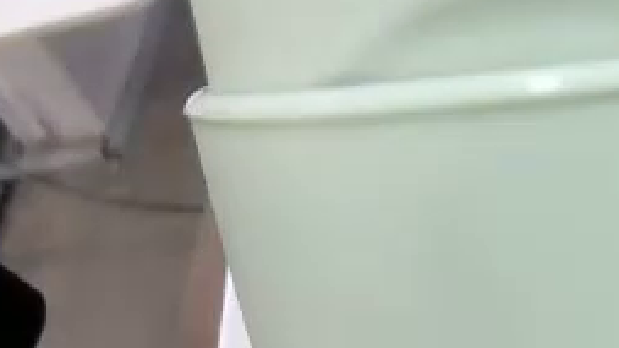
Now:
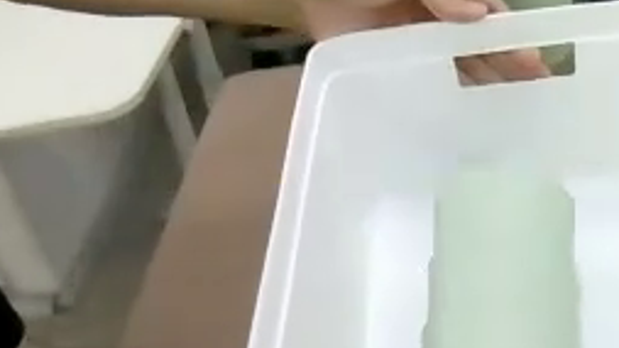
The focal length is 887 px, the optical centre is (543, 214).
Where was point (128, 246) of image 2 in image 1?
[181, 78]
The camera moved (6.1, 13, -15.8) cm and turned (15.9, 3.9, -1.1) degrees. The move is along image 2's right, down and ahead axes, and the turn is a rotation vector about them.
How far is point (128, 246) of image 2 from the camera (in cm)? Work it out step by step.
Match in image 1: (181, 78)
Lens distortion: too large to triangulate
Depth ~ 221.8 cm
